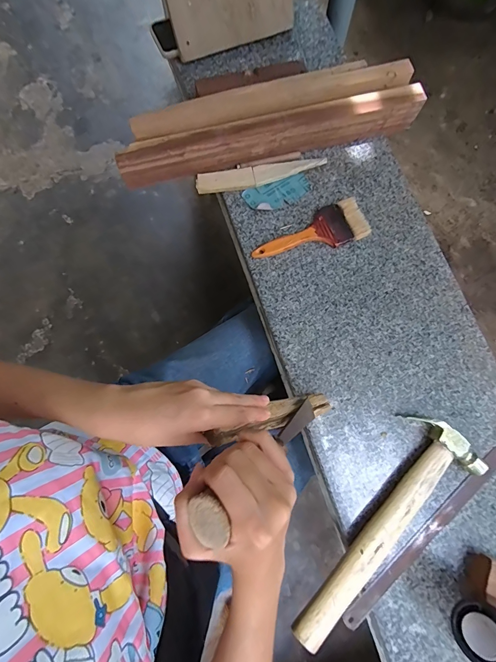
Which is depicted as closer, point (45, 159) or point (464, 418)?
point (464, 418)

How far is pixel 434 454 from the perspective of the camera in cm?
42.3

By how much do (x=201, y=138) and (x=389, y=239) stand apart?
1.074 ft

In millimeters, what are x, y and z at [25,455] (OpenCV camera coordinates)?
(-172, 96, 249)

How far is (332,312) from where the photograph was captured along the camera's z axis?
1.594 ft

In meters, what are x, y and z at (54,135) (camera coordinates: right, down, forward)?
(-0.736, -0.745, 1.223)

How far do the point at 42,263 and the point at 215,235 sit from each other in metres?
0.58

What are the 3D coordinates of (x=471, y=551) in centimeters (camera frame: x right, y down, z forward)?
(29.0, 28.6, 41.8)

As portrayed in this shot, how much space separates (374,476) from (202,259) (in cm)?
85.4

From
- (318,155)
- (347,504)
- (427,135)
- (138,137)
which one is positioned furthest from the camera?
(427,135)

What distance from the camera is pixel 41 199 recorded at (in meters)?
1.15

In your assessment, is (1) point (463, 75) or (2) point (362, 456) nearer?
(2) point (362, 456)

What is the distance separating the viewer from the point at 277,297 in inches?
19.22

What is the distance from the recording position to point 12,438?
0.26 metres

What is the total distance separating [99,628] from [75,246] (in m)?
1.17

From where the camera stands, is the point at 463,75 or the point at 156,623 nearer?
the point at 156,623

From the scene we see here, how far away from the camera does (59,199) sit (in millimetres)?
1163

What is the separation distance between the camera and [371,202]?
0.53m

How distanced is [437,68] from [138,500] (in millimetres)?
2536

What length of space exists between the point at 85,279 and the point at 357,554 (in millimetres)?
1101

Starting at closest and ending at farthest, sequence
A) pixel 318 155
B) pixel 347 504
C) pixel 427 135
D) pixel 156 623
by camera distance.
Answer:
pixel 156 623 < pixel 347 504 < pixel 318 155 < pixel 427 135

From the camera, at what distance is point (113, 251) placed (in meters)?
1.15

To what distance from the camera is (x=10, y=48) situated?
126.5 cm
